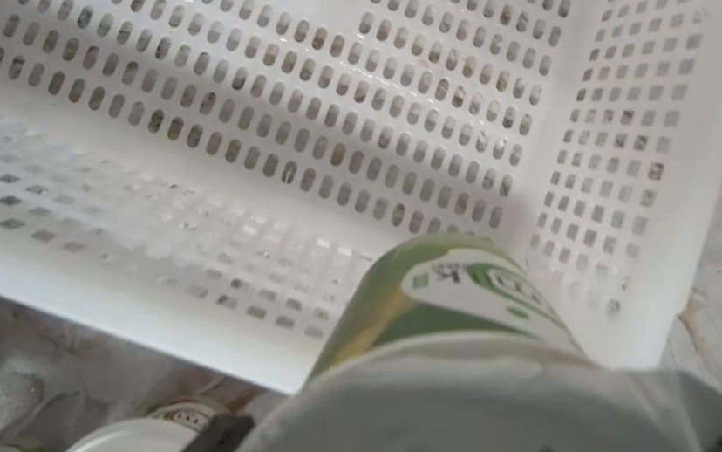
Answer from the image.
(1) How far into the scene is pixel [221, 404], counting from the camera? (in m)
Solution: 0.317 m
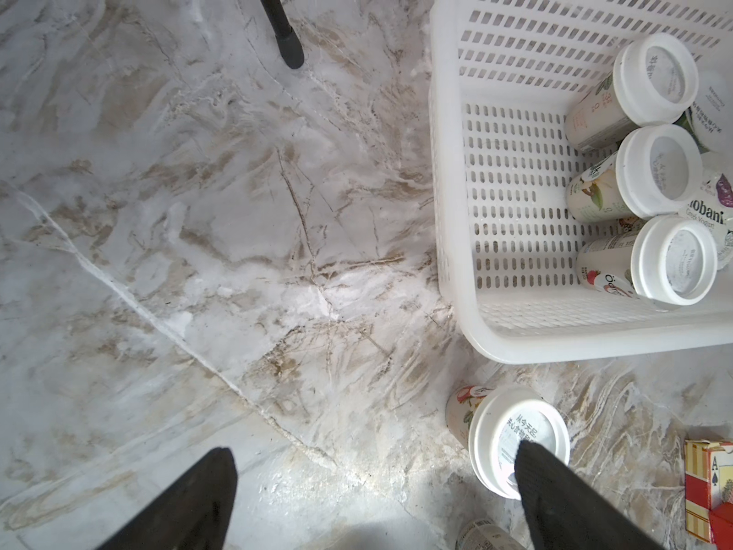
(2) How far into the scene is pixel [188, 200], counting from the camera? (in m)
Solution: 0.244 m
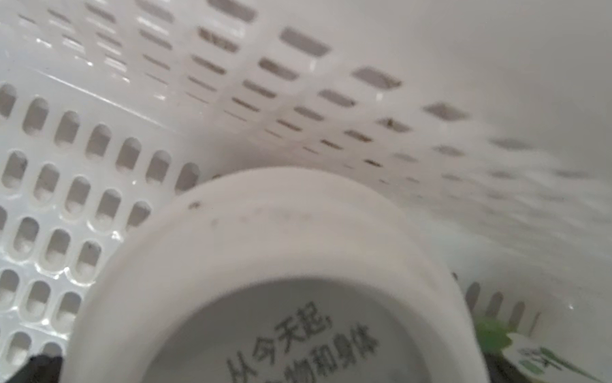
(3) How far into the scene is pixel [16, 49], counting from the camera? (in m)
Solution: 0.117 m
